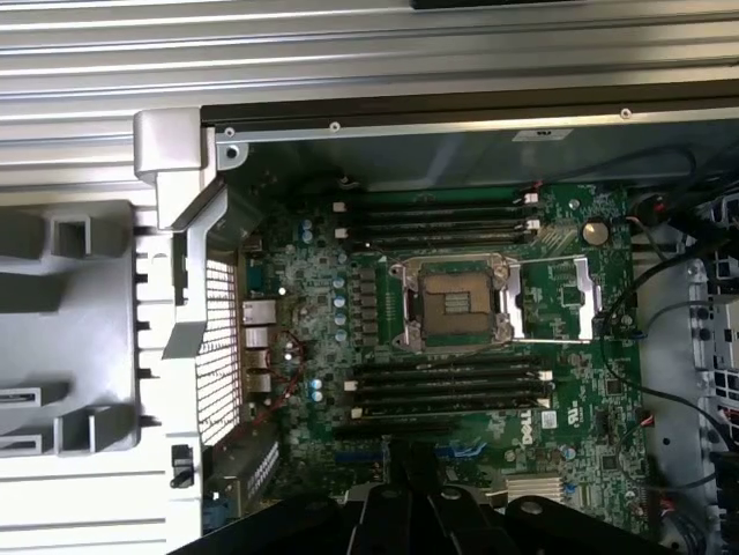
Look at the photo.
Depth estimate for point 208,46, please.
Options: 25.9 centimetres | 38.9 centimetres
38.9 centimetres
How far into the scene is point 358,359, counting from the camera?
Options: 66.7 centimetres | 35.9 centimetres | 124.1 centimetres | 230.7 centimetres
35.9 centimetres
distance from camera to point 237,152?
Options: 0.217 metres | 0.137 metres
0.217 metres
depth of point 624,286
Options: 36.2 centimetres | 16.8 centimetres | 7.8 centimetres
36.2 centimetres
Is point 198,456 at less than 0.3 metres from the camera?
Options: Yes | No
Yes
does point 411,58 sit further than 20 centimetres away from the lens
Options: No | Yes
Yes
